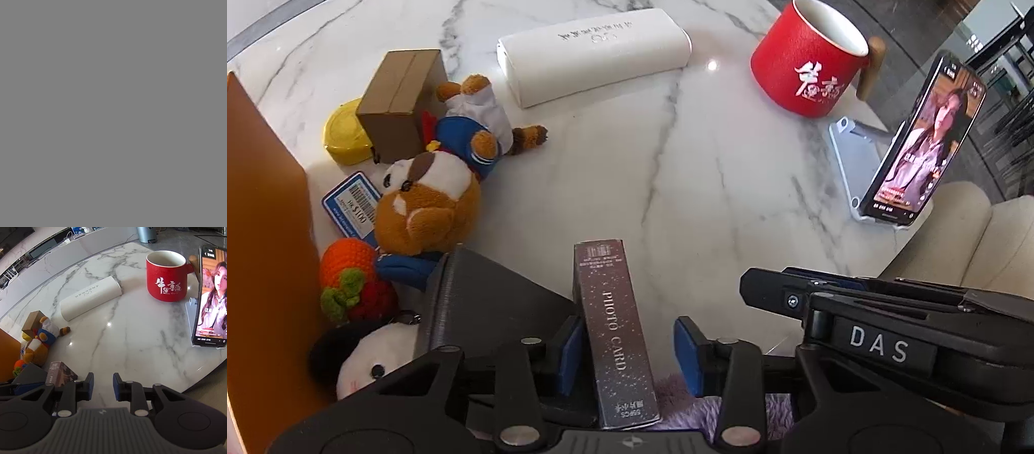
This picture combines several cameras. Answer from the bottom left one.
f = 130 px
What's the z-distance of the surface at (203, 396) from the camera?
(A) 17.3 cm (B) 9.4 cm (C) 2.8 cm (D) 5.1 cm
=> (A) 17.3 cm
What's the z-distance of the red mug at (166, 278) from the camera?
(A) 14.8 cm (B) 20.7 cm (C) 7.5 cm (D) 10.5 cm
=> (B) 20.7 cm
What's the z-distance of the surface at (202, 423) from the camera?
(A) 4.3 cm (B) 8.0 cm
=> (A) 4.3 cm
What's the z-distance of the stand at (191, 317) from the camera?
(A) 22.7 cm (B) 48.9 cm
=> (A) 22.7 cm
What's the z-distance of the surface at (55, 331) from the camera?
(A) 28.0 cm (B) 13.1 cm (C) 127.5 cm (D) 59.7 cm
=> (A) 28.0 cm
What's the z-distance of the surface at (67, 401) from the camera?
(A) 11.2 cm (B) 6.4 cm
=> (B) 6.4 cm
